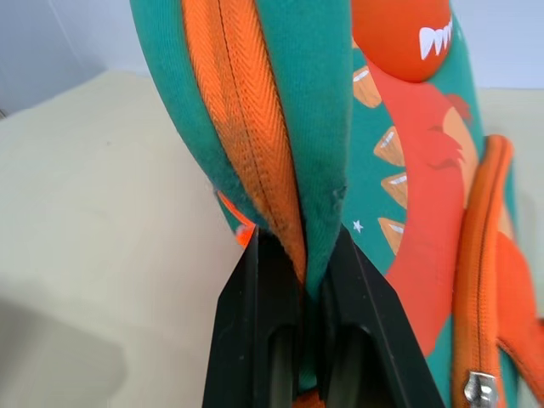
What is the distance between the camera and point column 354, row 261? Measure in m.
0.07 meters.
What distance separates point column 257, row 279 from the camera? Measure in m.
0.06 meters.
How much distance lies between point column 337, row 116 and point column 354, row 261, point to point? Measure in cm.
3 centimeters.
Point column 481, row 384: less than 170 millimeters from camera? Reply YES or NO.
YES.
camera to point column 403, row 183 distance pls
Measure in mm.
131 millimeters.
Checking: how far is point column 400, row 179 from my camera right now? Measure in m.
0.13 meters.
